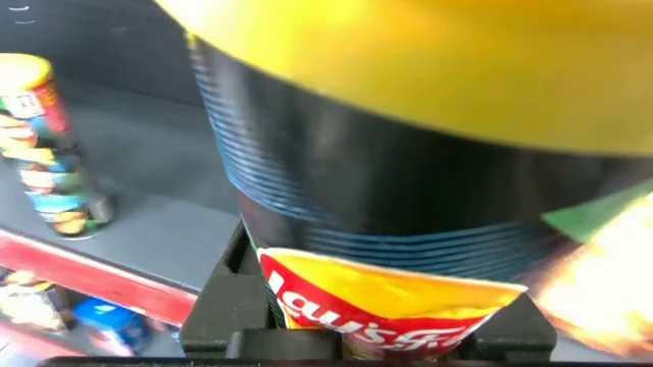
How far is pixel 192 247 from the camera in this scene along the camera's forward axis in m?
0.43

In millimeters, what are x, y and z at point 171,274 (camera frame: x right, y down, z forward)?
(-187, 112, 401)

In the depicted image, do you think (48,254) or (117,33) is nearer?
(48,254)

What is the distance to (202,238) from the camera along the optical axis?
0.45m

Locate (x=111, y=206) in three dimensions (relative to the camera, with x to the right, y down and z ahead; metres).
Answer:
(-0.306, 0.034, 0.471)

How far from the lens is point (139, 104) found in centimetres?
62.8

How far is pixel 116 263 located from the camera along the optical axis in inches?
15.98

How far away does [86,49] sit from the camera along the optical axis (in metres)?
0.58

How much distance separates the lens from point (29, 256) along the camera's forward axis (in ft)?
1.38

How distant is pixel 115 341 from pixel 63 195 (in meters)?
0.43

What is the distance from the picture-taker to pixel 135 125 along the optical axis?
624 millimetres

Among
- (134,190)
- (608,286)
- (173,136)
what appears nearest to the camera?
(608,286)

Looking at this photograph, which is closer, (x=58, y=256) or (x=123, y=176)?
(x=58, y=256)

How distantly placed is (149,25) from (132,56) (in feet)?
0.23

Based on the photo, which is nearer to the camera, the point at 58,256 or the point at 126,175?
the point at 58,256

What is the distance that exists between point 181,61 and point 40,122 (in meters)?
0.28

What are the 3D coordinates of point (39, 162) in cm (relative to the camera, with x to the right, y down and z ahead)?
(-29.2, -2.0, 33.5)

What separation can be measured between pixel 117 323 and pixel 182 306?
1.210ft

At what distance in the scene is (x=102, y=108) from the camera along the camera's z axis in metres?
0.65

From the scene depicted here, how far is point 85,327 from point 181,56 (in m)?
0.63

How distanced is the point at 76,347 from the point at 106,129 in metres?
0.47

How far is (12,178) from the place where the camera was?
49.3 centimetres

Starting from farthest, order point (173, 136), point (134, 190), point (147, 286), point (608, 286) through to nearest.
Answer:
1. point (173, 136)
2. point (134, 190)
3. point (147, 286)
4. point (608, 286)
